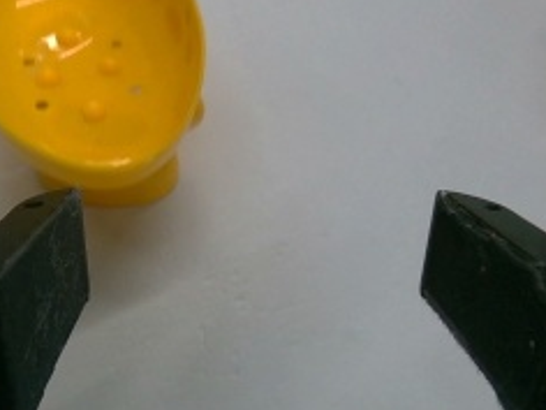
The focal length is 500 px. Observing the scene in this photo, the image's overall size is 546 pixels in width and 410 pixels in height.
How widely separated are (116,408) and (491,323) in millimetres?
104

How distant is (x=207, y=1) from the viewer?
243 millimetres

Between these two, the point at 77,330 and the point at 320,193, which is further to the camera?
the point at 320,193

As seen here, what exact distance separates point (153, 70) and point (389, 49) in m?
0.127

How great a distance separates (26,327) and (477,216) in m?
0.082

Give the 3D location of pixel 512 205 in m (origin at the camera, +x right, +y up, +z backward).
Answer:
(0.098, 0.000, -0.217)

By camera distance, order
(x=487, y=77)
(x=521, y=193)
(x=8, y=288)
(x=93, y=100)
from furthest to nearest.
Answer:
(x=487, y=77), (x=521, y=193), (x=93, y=100), (x=8, y=288)

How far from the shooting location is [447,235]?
0.102 metres

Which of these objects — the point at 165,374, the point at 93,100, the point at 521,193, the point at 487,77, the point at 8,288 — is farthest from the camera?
the point at 487,77

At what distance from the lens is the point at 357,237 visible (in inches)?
7.48

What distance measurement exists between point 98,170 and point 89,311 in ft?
0.167

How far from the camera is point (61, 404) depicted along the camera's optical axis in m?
0.135

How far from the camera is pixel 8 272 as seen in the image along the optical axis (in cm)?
7.1

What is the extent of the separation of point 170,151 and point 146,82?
0.055 metres

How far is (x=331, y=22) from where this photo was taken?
0.256 meters

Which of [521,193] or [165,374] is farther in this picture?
[521,193]

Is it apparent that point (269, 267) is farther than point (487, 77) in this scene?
No

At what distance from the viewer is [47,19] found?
0.583 ft

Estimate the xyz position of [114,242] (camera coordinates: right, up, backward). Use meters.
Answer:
(-0.054, -0.013, -0.166)

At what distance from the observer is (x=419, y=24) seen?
0.270 m

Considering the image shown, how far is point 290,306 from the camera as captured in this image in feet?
0.553

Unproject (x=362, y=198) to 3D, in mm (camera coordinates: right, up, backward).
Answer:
(34, 2, -200)
